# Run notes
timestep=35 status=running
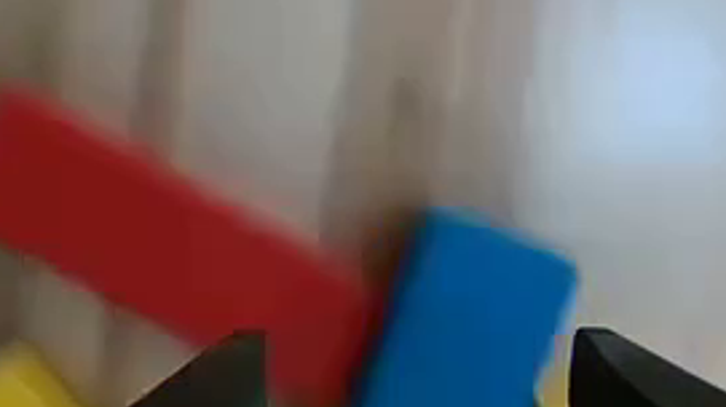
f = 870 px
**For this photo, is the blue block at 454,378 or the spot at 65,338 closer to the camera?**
the blue block at 454,378

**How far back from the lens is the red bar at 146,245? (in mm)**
170 mm

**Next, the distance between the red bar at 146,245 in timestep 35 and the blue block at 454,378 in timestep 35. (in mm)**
65 mm

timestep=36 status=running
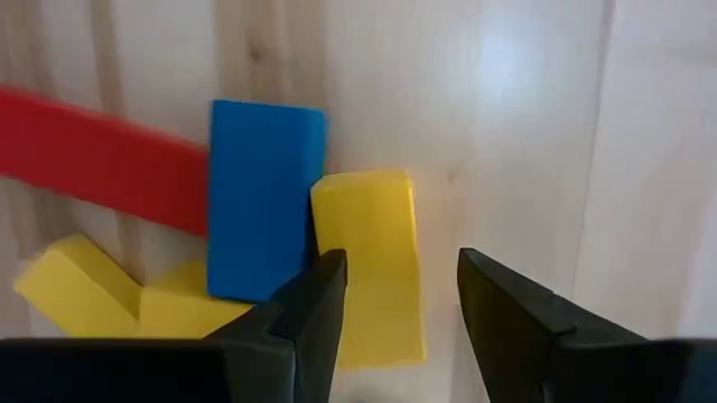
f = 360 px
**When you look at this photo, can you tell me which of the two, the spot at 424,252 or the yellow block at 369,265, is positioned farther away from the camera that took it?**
the spot at 424,252

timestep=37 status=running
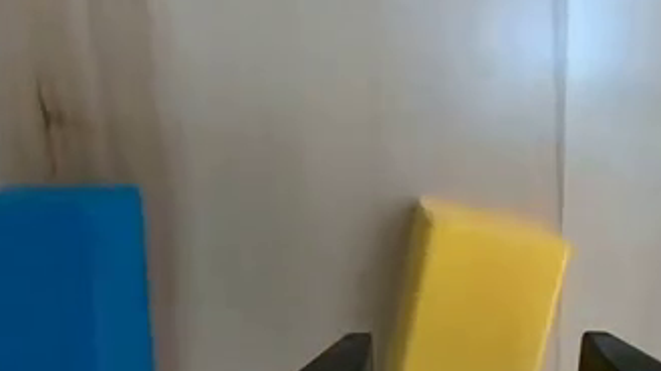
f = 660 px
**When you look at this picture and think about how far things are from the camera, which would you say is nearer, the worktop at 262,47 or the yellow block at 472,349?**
the yellow block

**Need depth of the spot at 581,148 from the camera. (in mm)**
153 mm

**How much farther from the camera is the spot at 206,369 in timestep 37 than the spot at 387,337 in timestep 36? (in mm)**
54 mm

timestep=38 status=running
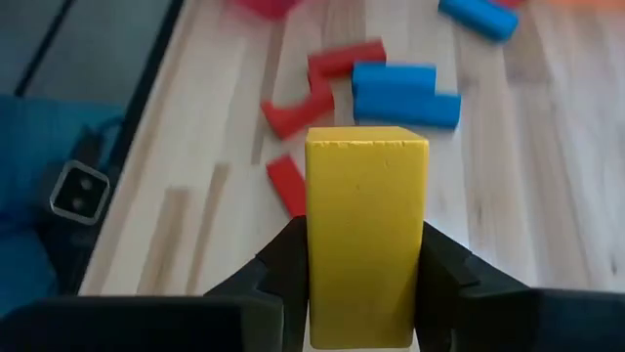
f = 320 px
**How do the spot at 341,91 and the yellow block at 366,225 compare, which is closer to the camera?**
the yellow block at 366,225

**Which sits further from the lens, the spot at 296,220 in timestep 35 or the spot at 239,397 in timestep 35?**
the spot at 296,220 in timestep 35

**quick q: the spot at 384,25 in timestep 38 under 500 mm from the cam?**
yes

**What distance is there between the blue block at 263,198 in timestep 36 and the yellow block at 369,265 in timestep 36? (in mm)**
36 mm

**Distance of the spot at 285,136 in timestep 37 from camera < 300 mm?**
yes

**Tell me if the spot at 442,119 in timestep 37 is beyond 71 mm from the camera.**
yes

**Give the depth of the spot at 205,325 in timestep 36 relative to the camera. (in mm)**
109 mm

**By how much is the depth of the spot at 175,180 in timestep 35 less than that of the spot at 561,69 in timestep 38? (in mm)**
111 mm

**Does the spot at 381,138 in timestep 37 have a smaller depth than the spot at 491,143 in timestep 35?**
yes

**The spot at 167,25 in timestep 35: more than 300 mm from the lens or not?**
no

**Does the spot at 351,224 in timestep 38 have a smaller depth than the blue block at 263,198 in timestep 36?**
yes

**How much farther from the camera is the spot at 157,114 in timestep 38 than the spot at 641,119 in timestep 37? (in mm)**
182 mm

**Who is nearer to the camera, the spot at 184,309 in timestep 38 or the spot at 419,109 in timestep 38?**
the spot at 184,309 in timestep 38

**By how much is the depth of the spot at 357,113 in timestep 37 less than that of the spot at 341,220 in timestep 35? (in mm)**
30 mm

